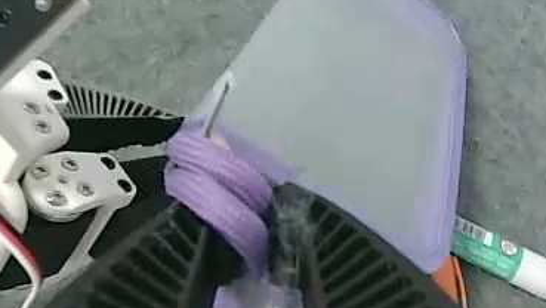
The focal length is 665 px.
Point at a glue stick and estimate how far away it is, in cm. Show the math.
Pixel: (496, 255)
Edges: (495, 275), (512, 242)
Size in pixels = √((512 − 495)² + (275 − 242)²) = 37 px
True size ≈ 1.9 cm
Distance from the camera = focal length × true size ÷ size in pixels = 665 × 1.9 ÷ 37 = 34.1 cm
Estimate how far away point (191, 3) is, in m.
0.435
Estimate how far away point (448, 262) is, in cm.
35.0
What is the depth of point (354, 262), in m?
0.103
